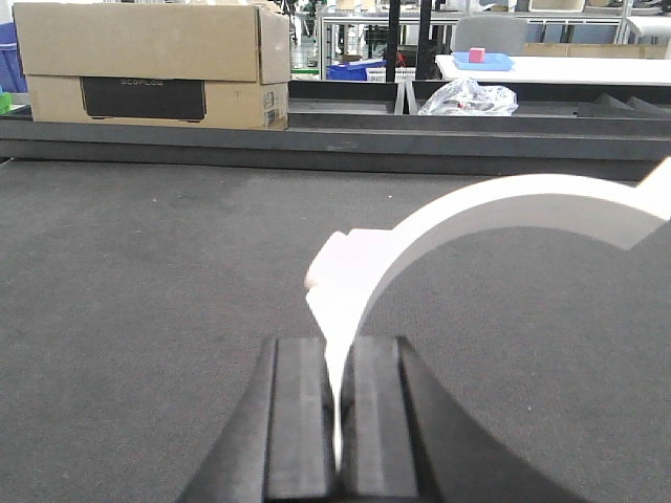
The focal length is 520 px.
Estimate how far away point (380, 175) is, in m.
1.009
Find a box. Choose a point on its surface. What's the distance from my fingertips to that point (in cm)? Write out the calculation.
Where the fingertips would meet: at (338, 364), depth ≈ 12.0 cm
Box: at (115, 63), depth ≈ 101.7 cm
Ahead = object depth - fingertip depth = 101.7 - 12.0 = 89.7 cm
Right of the fingertips ≈ -43.2 cm
Down from the fingertips ≈ -36.4 cm
Total distance = √(ahead² + right² + down²) = √(89.7² + (-43.2)² + (-36.4)²) = 106.0 cm
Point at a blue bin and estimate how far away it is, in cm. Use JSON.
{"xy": [13, 83], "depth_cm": 171.9}
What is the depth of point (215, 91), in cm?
102.4
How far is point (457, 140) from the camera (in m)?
0.975
